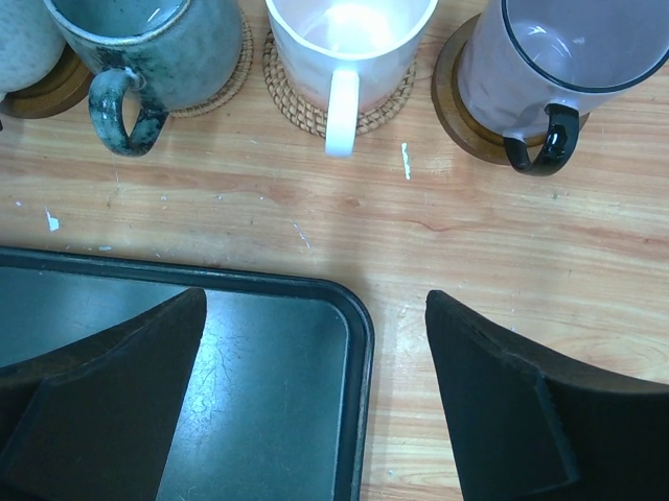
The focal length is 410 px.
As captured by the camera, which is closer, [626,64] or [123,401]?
[123,401]

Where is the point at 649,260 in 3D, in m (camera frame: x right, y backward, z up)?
(0.223, -0.282, -0.009)

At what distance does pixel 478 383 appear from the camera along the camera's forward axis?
98mm

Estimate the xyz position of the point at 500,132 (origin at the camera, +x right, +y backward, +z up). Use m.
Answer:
(0.112, -0.267, 0.077)

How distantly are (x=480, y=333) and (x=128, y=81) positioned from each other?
0.207 m

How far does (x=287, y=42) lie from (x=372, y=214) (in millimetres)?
126

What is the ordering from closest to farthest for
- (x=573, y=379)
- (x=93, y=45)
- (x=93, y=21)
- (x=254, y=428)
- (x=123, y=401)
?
(x=573, y=379) → (x=123, y=401) → (x=93, y=45) → (x=93, y=21) → (x=254, y=428)

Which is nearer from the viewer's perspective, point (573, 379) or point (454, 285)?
point (573, 379)

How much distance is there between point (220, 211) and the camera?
0.934 feet

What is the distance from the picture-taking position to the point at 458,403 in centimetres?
11.3

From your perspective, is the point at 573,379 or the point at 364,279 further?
the point at 364,279

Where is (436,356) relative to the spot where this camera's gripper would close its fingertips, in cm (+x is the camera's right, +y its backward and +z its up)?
(4.2, 1.3, -1.7)

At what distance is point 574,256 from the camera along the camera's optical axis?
0.282 m

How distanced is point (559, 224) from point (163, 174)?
28.1 centimetres

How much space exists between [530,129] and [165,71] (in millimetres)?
217

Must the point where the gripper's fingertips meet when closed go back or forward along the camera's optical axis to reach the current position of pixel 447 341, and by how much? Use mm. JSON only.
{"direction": "back", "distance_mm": 26}

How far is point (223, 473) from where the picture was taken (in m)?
0.275

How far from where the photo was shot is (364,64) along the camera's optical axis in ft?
0.651

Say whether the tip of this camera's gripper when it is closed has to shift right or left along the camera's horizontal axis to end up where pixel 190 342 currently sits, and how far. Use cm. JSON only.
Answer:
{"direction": "left", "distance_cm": 4.0}

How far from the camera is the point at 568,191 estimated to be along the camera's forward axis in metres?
0.284

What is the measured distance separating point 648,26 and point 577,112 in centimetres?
5.9

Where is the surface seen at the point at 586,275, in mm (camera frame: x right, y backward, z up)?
(179, -282, -19)

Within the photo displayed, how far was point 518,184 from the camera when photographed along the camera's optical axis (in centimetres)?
28.5

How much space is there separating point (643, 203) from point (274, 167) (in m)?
0.262

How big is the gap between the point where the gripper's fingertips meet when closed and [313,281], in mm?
109

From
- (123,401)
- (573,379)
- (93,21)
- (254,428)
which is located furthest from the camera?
(254,428)

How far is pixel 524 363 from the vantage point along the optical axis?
0.081 meters
